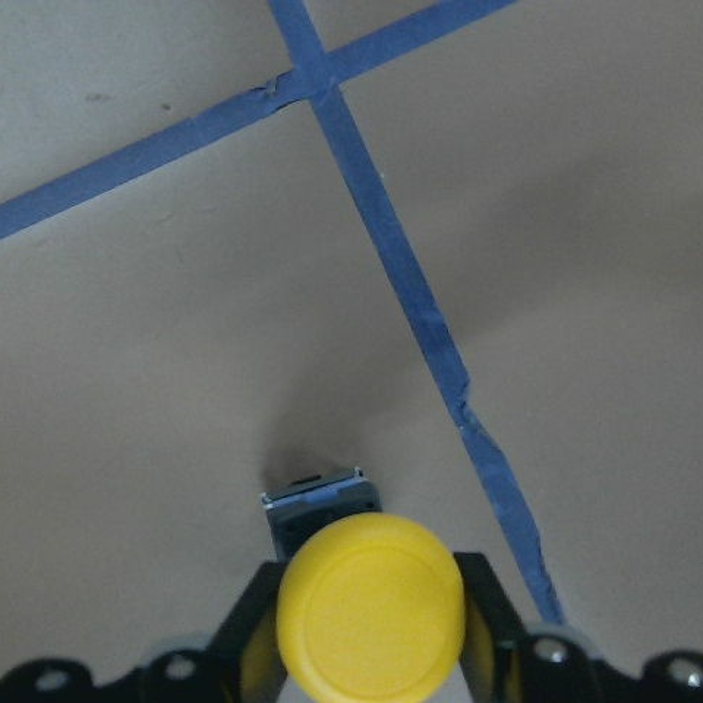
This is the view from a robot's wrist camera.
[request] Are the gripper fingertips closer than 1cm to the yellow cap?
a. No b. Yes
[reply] a
